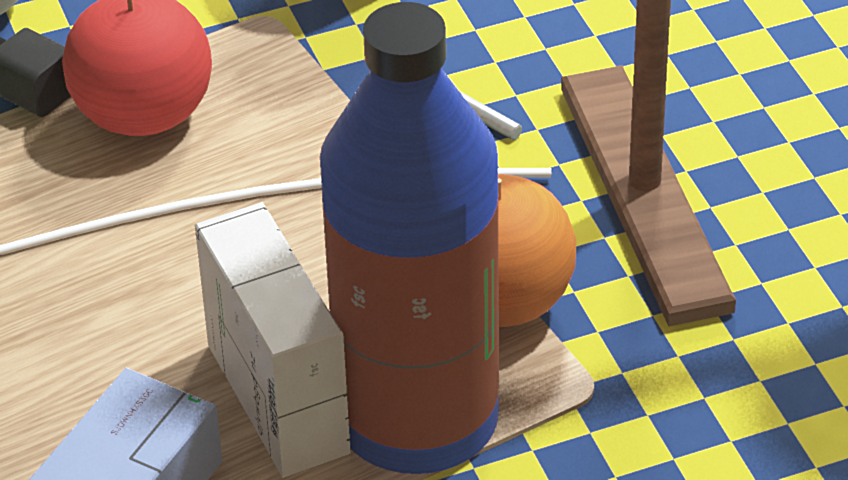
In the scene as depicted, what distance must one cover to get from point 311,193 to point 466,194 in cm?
22.6

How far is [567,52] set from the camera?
1282 millimetres

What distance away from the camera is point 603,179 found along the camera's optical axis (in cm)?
121.2

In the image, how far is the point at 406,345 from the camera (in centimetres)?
103.9

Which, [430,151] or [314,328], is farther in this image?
[314,328]

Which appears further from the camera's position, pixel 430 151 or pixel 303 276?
pixel 303 276

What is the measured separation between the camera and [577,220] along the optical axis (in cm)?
120.0

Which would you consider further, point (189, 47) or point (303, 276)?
point (189, 47)

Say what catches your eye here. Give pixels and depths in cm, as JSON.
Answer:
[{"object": "box", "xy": [274, 339], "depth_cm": 104.6}]

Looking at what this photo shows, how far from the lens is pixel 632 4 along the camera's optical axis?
1.307m

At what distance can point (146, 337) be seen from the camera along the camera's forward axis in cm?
115.0

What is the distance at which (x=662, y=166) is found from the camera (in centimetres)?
120.6

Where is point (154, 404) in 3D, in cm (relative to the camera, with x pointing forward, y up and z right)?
(107.3, -6.6, -10.8)

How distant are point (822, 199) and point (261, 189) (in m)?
0.252

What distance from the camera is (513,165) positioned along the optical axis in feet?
4.023

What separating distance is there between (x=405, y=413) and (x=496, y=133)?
0.216 metres

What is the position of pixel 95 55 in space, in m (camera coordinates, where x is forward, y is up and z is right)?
(1.202, 0.082, -0.147)
